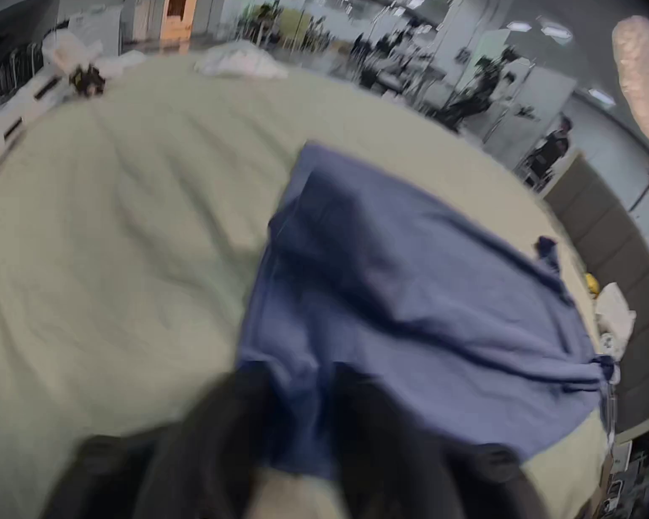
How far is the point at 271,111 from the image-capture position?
0.284 meters

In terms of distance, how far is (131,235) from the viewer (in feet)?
0.369

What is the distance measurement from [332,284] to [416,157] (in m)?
0.304

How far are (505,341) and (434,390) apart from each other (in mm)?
98

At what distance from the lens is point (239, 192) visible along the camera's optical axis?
0.537 ft

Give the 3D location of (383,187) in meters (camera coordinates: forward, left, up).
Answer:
(0.220, -0.057, 0.069)

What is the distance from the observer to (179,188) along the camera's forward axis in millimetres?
148

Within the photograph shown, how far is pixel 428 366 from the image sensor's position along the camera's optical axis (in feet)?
0.450

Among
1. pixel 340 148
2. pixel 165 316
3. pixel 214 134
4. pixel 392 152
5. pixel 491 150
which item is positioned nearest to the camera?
pixel 165 316

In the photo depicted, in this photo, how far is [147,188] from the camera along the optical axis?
0.451ft

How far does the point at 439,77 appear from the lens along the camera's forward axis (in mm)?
2783

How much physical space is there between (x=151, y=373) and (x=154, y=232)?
8.4 cm

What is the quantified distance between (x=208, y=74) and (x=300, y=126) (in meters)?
0.298

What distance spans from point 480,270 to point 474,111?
8.799 feet

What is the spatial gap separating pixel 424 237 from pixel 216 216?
0.169 meters

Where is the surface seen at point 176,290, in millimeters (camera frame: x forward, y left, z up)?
(105, 75, -16)

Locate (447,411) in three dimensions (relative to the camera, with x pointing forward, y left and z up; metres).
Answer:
(0.118, -0.080, -0.094)

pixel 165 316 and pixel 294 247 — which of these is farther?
pixel 294 247

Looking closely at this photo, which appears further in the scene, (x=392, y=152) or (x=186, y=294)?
(x=392, y=152)

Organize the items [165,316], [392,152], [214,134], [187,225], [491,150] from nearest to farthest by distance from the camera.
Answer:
[165,316]
[187,225]
[214,134]
[392,152]
[491,150]

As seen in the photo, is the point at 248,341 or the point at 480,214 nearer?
the point at 248,341

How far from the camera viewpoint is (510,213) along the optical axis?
393 mm

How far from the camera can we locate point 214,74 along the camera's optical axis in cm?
36.1
